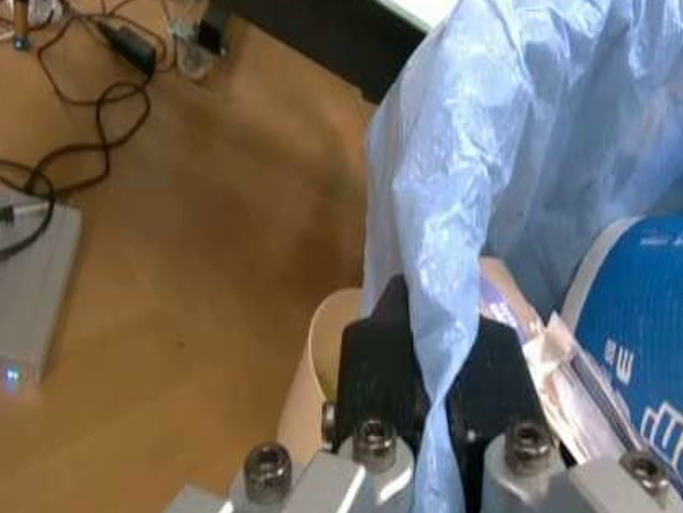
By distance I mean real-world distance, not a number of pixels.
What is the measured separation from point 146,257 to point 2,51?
47.0cm

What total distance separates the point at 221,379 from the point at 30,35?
2.420ft

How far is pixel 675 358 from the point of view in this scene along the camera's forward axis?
0.418 feet

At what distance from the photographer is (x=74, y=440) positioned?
0.837 meters

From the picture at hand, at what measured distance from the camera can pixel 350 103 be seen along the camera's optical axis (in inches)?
62.86

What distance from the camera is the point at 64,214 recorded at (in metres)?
0.977

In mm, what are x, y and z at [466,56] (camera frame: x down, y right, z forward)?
(-32, 27, 113)

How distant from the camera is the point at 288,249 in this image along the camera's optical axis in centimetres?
121.1

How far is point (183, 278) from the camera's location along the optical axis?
1063mm

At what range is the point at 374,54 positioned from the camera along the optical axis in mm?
273

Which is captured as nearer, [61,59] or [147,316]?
[147,316]

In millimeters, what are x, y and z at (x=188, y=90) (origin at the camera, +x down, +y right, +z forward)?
(-299, -368, 1342)

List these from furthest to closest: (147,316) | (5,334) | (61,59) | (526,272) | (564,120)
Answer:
(61,59) → (147,316) → (5,334) → (526,272) → (564,120)

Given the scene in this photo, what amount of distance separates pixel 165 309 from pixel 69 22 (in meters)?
0.629

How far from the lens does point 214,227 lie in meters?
1.157

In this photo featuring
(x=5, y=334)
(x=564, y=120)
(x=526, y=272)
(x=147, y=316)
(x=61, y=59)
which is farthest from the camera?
(x=61, y=59)

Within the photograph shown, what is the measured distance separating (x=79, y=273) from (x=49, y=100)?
0.340 meters

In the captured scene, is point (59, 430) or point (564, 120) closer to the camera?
point (564, 120)

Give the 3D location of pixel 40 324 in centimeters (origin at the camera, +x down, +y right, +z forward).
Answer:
(8.3, -47.4, 86.1)

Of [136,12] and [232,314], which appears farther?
[136,12]

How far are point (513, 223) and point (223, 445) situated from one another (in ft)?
2.731

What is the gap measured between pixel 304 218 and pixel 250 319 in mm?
279

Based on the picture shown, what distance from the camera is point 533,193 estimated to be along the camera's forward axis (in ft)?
0.545
